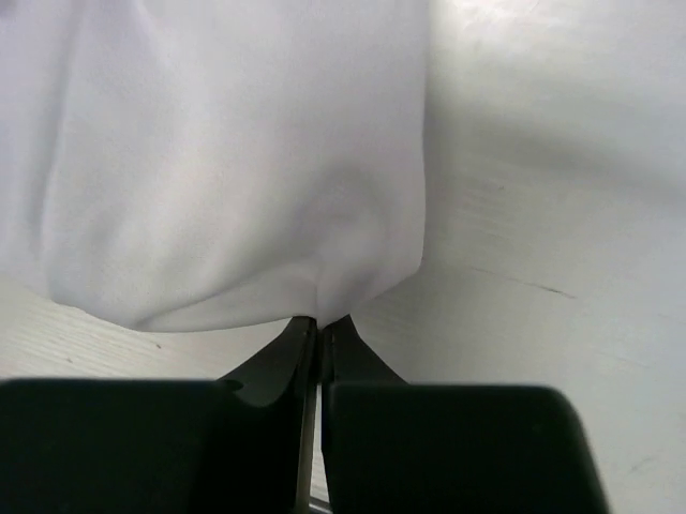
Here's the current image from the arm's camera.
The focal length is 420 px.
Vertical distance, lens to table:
14 centimeters
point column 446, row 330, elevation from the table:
0 centimeters
